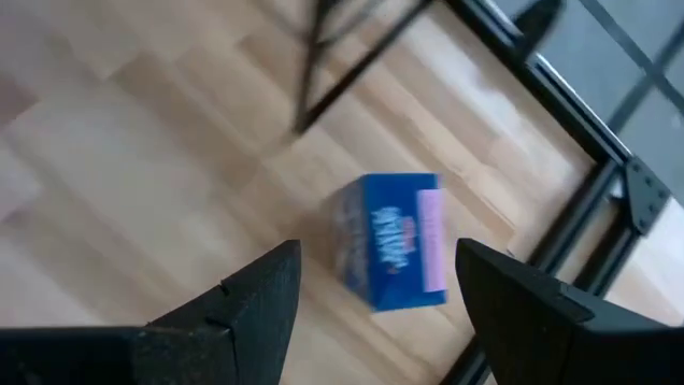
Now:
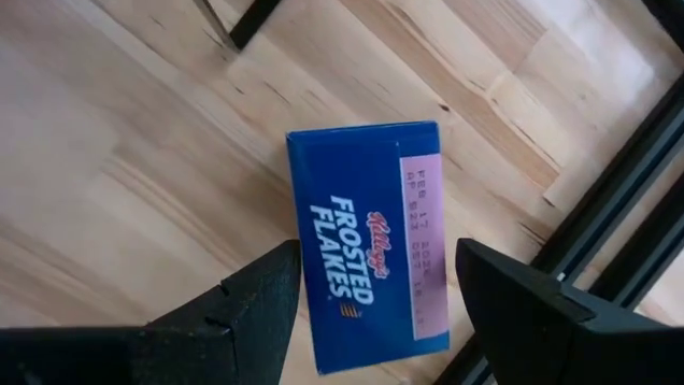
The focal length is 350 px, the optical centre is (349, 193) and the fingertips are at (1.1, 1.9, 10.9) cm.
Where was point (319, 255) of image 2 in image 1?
[373, 238]
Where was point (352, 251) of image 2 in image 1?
[393, 236]
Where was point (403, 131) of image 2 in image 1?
[419, 176]
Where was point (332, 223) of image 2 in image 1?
[382, 221]
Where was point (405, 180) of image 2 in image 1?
[421, 202]
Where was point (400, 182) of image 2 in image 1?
[417, 203]
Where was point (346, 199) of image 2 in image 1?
[391, 208]
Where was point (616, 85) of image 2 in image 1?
[549, 174]
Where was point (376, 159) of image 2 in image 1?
[405, 189]
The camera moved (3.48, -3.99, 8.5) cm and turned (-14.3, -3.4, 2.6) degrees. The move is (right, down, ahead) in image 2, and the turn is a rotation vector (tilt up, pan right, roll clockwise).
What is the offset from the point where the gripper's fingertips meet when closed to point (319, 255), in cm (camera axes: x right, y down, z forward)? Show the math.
Same point in image 1: (373, 238)
Lens distortion: small
Corrected for the turn = (373, 238) rotated by (14.3, 3.4, -2.6) degrees = (394, 149)
Shift in y = 149 - 255 = -106 px
Pixels from centre = 149 - 193 = -44 px
Depth = (focal length * move down - pixels from centre * move ahead) / shift = (350 * (-3.99) - (-44) * 8.5) / (-106) = (-1396.5 - (-374)) / (-106) = -1022.5 / (-106) = 9.6 cm
Right of the camera = (x - centre x) * depth / focal length = (319 - 349) * 9.6 / 350 = -0.8 cm
Down from the camera = (y - centre y) * depth / focal length = (255 - 193) * 9.6 / 350 = 1.7 cm
Offset = (right, down, depth) - fingertips = (-0.8, 1.7, 9.6) - (1.1, 1.9, 10.9) = (-1.9, -0.2, -1.3) cm
Would the fingertips close on that exact spot? yes
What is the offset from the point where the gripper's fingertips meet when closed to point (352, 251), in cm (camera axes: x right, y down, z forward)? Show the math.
Same point in image 1: (393, 236)
Lens distortion: small
Corrected for the turn = (393, 236) rotated by (14.3, 3.4, -2.6) degrees = (414, 146)
Shift in y = 146 - 251 = -105 px
Pixels from centre = 146 - 193 = -47 px
Depth = (focal length * move down - pixels from centre * move ahead) / shift = (350 * (-3.99) - (-47) * 8.5) / (-105) = (-1396.5 - (-399.5)) / (-105) = -997 / (-105) = 9.5 cm
Right of the camera = (x - centre x) * depth / focal length = (352 - 349) * 9.5 / 350 = 0.1 cm
Down from the camera = (y - centre y) * depth / focal length = (251 - 193) * 9.5 / 350 = 1.6 cm
Offset = (right, down, depth) - fingertips = (0.1, 1.6, 9.5) - (1.1, 1.9, 10.9) = (-1.0, -0.3, -1.4) cm
Would the fingertips close on that exact spot? yes
